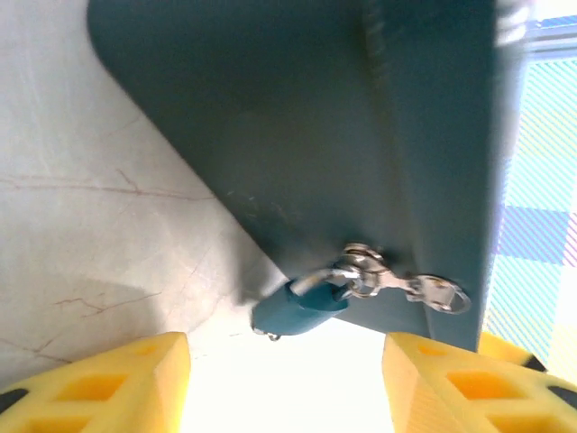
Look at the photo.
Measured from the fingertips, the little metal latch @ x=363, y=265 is 31 mm away.
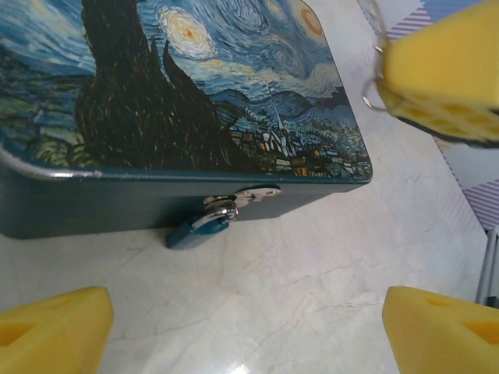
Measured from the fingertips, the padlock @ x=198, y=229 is 61 mm away.
